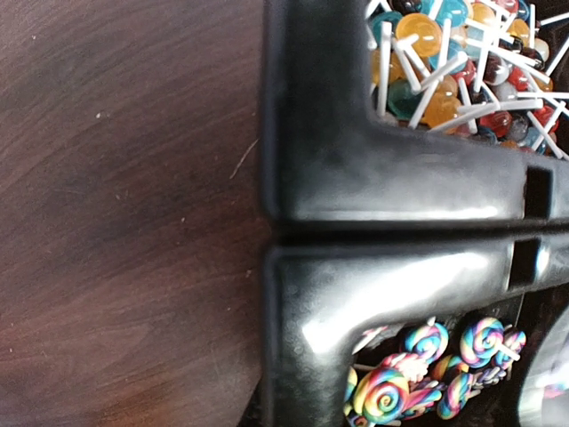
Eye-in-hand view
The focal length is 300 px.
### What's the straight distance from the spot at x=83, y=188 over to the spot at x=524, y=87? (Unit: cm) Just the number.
25.2

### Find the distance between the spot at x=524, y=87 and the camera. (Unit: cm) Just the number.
10.1

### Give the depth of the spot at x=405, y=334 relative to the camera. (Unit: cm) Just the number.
11.7

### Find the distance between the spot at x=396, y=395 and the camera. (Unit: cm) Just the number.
10.6

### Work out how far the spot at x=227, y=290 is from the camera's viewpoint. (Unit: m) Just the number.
0.173

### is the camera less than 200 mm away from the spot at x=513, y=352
yes

